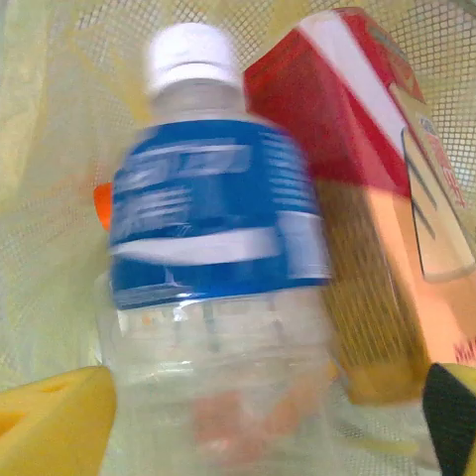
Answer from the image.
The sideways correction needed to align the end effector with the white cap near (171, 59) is 32 mm left.
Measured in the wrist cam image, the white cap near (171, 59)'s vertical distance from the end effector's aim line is 69 mm up.
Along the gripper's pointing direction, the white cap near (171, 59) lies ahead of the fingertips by 69 mm.
